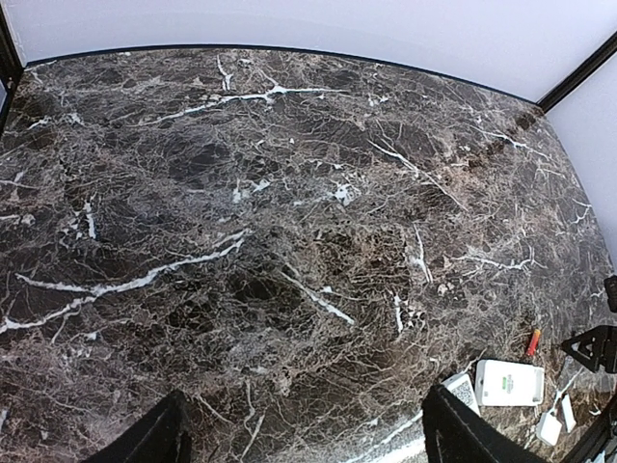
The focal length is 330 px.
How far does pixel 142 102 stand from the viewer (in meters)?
0.334

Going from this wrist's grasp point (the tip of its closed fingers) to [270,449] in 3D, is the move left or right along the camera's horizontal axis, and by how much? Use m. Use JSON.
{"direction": "left", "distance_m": 0.028}

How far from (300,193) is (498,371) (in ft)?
1.020

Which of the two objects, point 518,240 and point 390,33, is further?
point 390,33

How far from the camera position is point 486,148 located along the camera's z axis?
1.625ft

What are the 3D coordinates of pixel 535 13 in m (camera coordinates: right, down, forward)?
(0.454, -0.422, 0.427)

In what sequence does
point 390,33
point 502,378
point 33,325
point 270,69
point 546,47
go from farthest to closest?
point 546,47 → point 390,33 → point 270,69 → point 502,378 → point 33,325

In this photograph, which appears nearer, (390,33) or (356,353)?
(356,353)

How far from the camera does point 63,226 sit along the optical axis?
0.850 feet

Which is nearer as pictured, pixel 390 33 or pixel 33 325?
pixel 33 325

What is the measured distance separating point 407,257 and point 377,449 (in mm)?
207

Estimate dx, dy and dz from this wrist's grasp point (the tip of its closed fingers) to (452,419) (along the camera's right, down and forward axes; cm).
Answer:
(3.7, -0.6, -2.2)

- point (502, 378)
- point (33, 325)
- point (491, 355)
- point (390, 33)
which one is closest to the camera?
point (33, 325)

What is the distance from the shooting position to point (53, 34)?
0.308 m

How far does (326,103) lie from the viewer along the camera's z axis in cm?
41.3

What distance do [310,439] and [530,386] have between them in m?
0.296

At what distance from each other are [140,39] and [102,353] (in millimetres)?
403

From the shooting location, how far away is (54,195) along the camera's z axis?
26.6 cm

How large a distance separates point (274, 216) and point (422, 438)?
27.8cm

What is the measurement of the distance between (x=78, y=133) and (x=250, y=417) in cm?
33.6

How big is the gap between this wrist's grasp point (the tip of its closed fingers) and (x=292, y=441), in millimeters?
203

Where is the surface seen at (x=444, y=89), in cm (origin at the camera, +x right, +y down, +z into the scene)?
(26.4, -26.2, 52.6)

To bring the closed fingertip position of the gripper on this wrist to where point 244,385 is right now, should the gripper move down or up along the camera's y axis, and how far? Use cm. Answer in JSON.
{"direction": "down", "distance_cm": 7.6}

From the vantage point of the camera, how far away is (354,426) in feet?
0.883

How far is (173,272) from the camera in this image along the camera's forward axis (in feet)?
0.913

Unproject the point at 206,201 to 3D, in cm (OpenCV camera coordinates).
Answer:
(-9.1, -3.1, 31.3)

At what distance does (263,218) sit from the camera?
0.324 m
